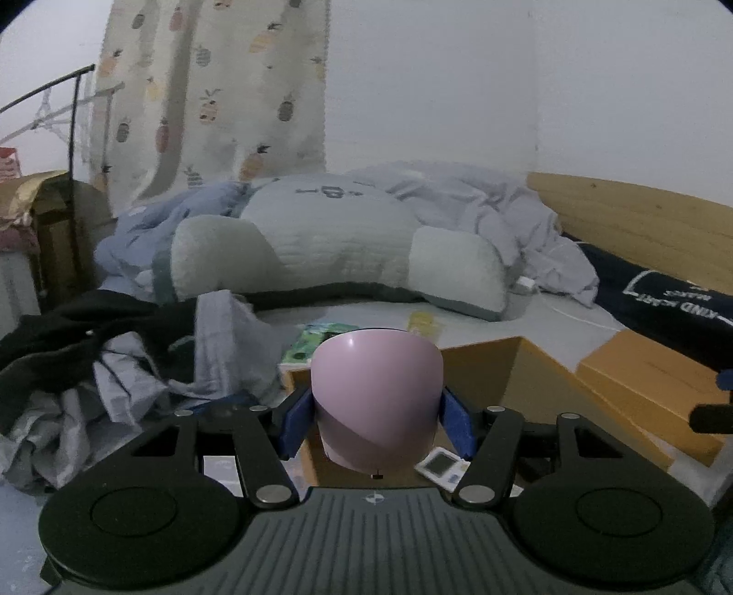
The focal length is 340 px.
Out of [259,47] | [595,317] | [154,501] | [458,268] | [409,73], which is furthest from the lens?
[409,73]

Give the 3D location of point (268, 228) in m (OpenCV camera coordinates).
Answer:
(-0.227, -0.176, 0.662)

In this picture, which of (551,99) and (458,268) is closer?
(458,268)

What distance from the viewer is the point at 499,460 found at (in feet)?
0.24

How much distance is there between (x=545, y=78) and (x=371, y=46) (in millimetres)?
880

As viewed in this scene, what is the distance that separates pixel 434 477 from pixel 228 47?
62.39 inches

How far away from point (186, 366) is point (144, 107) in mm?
1313

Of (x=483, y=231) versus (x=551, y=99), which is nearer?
(x=483, y=231)

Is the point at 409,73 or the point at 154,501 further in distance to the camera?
the point at 409,73

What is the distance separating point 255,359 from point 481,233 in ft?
2.55

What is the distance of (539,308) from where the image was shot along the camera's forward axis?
832 mm

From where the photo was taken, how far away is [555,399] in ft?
1.15

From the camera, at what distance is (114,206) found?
43.13 inches

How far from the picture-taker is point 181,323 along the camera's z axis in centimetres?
41.7

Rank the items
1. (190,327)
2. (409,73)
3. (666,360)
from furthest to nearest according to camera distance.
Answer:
(409,73), (666,360), (190,327)

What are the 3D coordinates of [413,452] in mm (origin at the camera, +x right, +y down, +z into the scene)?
(14, 54, 126)

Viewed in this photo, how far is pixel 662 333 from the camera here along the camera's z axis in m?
0.61

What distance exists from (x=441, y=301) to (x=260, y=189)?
511 mm

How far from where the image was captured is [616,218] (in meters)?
1.04

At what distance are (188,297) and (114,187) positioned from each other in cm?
114.5

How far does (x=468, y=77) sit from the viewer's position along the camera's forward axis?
1.27 metres

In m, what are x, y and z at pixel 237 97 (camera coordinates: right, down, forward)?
(-0.569, -0.877, 1.095)

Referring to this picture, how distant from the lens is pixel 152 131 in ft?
3.30
